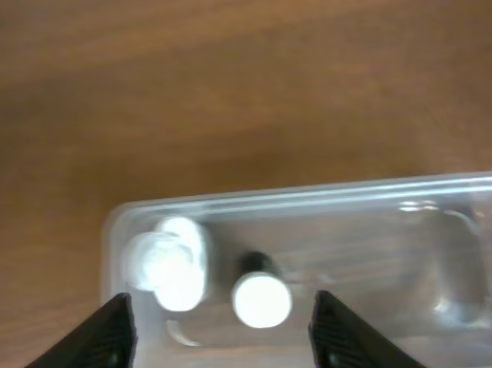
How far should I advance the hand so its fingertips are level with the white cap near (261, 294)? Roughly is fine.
around 80 millimetres

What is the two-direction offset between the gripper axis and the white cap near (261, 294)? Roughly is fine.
21 millimetres right; 69 millimetres down

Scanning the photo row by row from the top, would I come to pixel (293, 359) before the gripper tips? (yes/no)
no

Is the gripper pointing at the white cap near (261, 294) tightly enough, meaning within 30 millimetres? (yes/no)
no

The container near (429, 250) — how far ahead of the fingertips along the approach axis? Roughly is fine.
around 183 millimetres

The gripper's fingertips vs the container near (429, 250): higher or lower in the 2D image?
lower

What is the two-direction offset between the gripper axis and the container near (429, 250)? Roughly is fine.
185 millimetres right; 113 millimetres down

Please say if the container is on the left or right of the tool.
right

